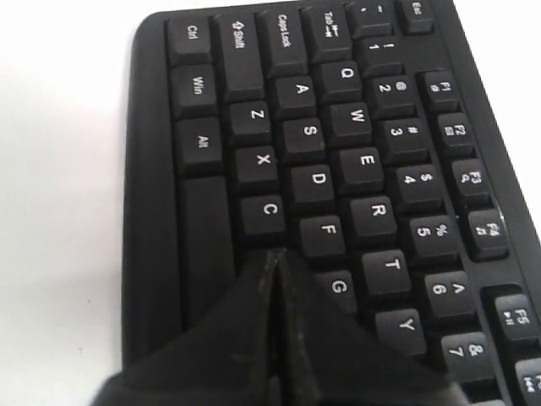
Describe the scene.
A black computer keyboard lies turned sideways on a plain white surface. Its keys have white lettering, and part of it runs out of view. A dark, blurry shape, likely the gripper, covers some of the keys at the bottom.
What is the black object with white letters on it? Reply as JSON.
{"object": "keyboard"}
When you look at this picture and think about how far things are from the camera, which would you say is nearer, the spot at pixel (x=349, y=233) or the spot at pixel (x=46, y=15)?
The spot at pixel (x=349, y=233)
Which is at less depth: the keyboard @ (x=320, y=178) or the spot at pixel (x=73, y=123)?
The keyboard @ (x=320, y=178)
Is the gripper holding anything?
The gripper doesn't appear to be holding anything, though its blurry shape hides some of the keys, so contact can't be ruled out.
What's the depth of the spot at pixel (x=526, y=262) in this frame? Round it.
14 centimetres
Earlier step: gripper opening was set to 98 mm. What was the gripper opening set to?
The gripper opening was set to 98 mm.
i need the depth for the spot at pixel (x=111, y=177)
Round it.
17 centimetres
